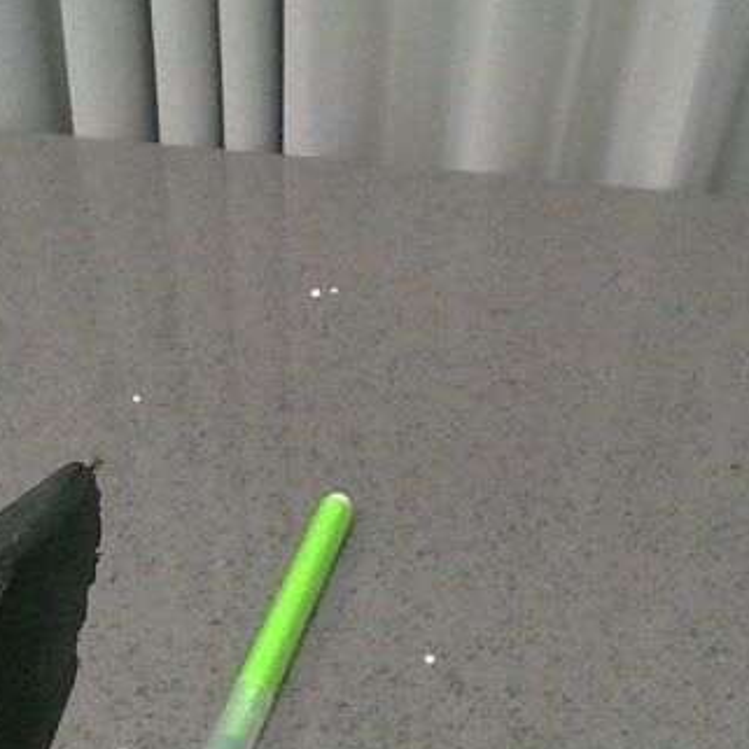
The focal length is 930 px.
The up/down offset of the green marker from the tool axis, in the gripper's own frame, is 213 mm down.
Compared with the jaws, the green marker is off to the left.
The approach depth from the fingertips to the green marker is about 151 mm.
